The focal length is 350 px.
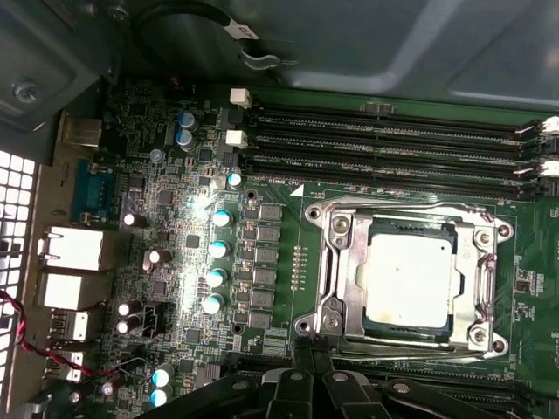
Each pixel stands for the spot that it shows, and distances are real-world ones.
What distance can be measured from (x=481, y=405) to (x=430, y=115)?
0.467 ft

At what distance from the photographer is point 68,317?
156mm

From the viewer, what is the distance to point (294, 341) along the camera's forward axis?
0.536 ft

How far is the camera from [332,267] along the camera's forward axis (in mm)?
166

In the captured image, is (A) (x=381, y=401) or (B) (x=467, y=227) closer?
(A) (x=381, y=401)

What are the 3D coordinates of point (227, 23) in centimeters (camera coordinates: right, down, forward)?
(-1.9, -7.4, 13.1)

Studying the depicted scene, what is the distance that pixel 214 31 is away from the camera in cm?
13.8

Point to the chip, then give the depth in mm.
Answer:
(410,279), 162 mm

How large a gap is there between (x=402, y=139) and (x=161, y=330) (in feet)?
0.497

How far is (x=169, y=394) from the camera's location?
164 millimetres

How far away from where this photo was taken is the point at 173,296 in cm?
17.1

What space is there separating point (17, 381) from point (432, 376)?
0.181 metres

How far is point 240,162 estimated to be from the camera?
0.524ft

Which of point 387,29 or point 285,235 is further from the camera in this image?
point 285,235

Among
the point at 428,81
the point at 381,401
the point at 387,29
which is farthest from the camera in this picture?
the point at 428,81

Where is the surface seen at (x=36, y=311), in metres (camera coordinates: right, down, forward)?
(-0.103, 0.040, 0.145)

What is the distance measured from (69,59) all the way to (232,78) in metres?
0.080

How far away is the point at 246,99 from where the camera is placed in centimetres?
16.0
